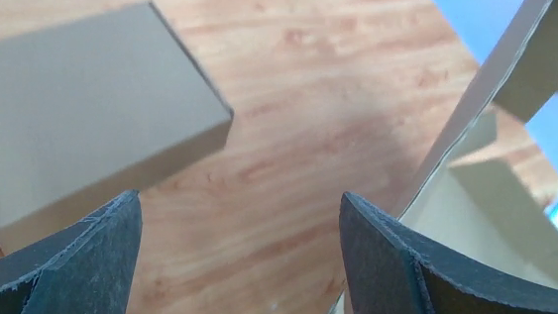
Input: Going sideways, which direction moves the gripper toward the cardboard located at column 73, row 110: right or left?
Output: left
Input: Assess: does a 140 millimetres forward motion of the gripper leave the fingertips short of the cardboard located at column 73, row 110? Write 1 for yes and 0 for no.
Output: 1
